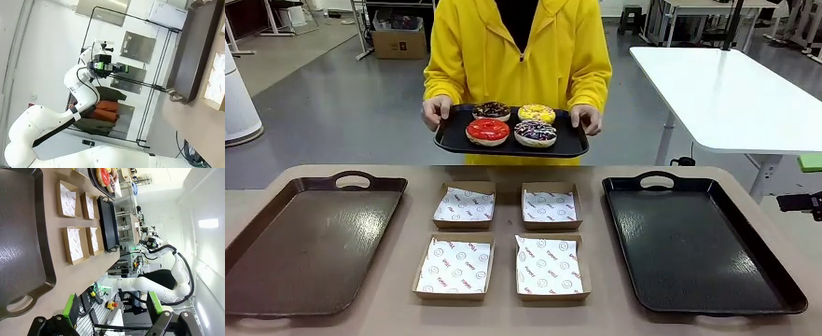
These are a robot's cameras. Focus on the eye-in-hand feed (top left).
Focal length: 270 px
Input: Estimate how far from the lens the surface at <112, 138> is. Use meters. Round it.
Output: 4.29 meters
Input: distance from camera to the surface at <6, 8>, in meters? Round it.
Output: 3.27 meters
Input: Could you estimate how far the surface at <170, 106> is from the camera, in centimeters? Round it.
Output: 103 centimeters
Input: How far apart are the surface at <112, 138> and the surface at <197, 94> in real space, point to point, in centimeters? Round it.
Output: 361 centimeters
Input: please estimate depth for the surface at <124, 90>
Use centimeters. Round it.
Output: 427 centimeters
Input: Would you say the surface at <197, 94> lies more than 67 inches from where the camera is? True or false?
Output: False
